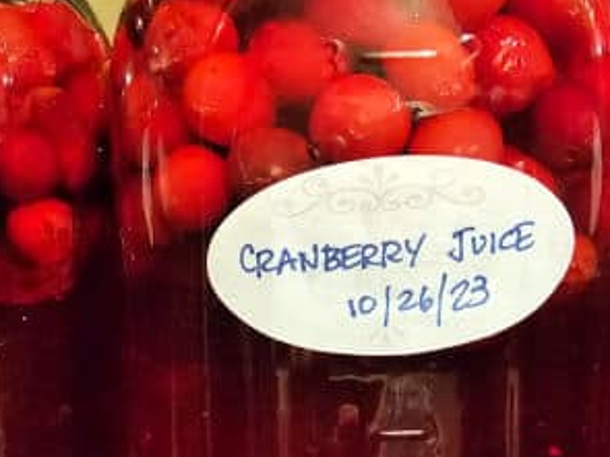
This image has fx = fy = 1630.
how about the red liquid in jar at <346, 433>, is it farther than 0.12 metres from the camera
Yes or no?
Yes.
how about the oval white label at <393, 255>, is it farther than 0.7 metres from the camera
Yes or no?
No.
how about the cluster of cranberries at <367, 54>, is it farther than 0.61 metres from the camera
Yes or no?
No.
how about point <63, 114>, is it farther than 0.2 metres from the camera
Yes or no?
Yes.
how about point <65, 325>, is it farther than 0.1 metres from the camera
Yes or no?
Yes.
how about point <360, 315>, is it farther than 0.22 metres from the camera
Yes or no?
Yes.
